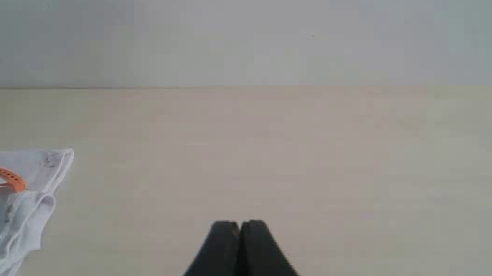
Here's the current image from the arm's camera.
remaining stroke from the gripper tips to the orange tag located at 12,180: 30 cm
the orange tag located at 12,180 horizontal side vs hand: Left
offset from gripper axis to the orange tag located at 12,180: 21 cm left and 13 cm down
